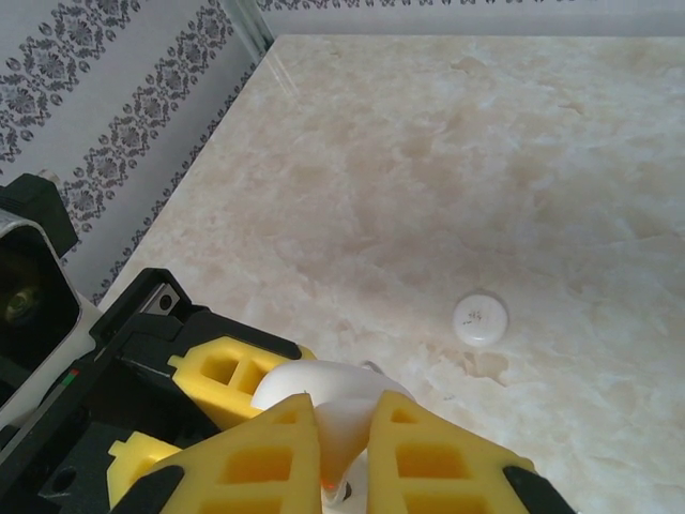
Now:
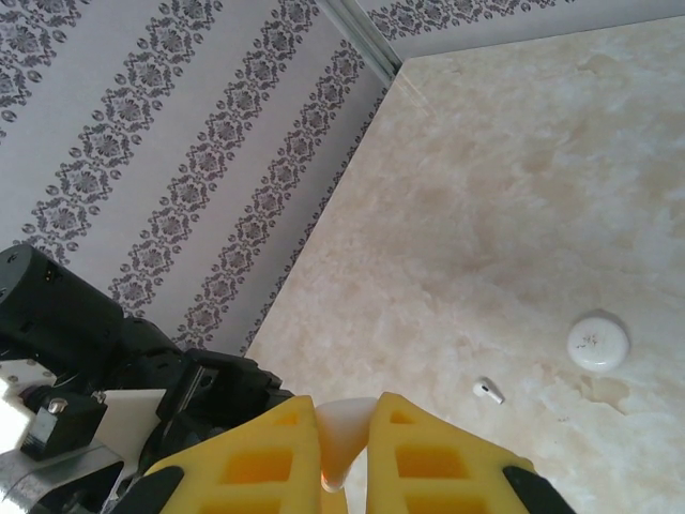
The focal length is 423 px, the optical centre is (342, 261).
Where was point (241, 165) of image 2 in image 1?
[71, 115]
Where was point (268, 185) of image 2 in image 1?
[107, 147]
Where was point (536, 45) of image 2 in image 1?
[413, 40]
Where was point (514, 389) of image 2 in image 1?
[399, 371]
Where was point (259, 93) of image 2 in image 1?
[102, 29]
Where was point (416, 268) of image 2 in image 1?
[291, 249]
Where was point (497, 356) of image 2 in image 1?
[381, 338]
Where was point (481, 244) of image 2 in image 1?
[361, 225]
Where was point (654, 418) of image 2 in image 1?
[530, 387]
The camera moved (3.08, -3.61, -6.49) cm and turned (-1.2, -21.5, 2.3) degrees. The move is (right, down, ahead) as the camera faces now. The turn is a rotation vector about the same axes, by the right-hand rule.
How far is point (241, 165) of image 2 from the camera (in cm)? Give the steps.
Match in image 1: (71, 115)
Lens distortion: small
Corrected for the turn = (71, 115) rotated by (1.2, 21.5, -2.3) degrees = (253, 133)
Parallax in y = 133 − 165 = -32 px
Pixels from centre = 133 − 261 = -128 px
Depth = (focal length × move down − pixels from centre × move ahead) ÷ parallax = (423 × (-3.61) − (-128) × (-6.49)) ÷ (-32) = (-1527.03 − 830.72) ÷ (-32) = -2357.75 ÷ (-32) = 73.7 cm
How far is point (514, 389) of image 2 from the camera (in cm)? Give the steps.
Match in image 1: (399, 371)
Lens distortion: small
Corrected for the turn = (399, 371) rotated by (1.2, 21.5, -2.3) degrees = (582, 370)
Parallax in x = 582 − 514 = 68 px
Pixels from centre = 582 − 342 = 240 px
Depth = (focal length × move right − pixels from centre × move ahead) ÷ parallax = (423 × 3.08 − 240 × (-6.49)) ÷ 68 = (1302.84 − (-1557.6)) ÷ 68 = 2860.44 ÷ 68 = 42.1 cm
